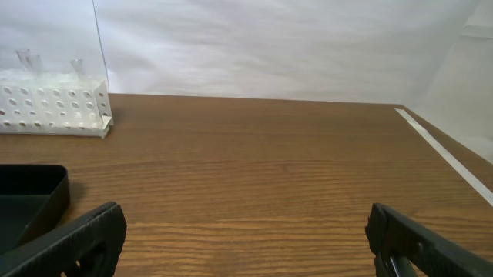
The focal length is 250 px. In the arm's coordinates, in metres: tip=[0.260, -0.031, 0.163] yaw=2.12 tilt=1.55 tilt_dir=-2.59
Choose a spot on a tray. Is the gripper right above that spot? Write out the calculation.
Tray: at (31, 191)
Where the gripper would land: below the image
Offset right in the image ≈ -0.254 m
Offset up in the image ≈ 0.163 m
Image right, in the arm's axes = (cos(yaw), sin(yaw)) = (cos(2.12), sin(2.12)) = (-0.522, 0.853)
Image up, in the arm's axes = (-sin(yaw), cos(yaw)) = (-0.853, -0.522)
Move = offset right × image right + offset up × image up = -0.254 × (-0.522, 0.853) + 0.163 × (-0.853, -0.522) = (-0.006, -0.302) m
Goal = tip + move = (0.260, -0.031) + (-0.006, -0.302) = (0.254, -0.333) m
Distance to move = √((-0.006)² + (-0.302)²) = 0.302 m
Lined up (within 0.02 m)? 0.302 ≥ 0.02, so no
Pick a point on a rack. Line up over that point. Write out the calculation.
Rack: at (52, 108)
Where the gripper would land: below the image
Offset right in the image ≈ -0.308 m
Offset up in the image ≈ 0.301 m
Image right, in the arm's axes = (cos(yaw), sin(yaw)) = (cos(2.12), sin(2.12)) = (-0.522, 0.853)
Image up, in the arm's axes = (-sin(yaw), cos(yaw)) = (-0.853, -0.522)
Move = offset right × image right + offset up × image up = -0.308 × (-0.522, 0.853) + 0.301 × (-0.853, -0.522) = (-0.096, -0.420) m
Goal = tip + move = (0.260, -0.031) + (-0.096, -0.420) = (0.164, -0.451) m
Distance to move = √((-0.096)² + (-0.420)²) = 0.431 m
Lined up before the move (within 0.02 m)? 0.431 ≥ 0.02, so no
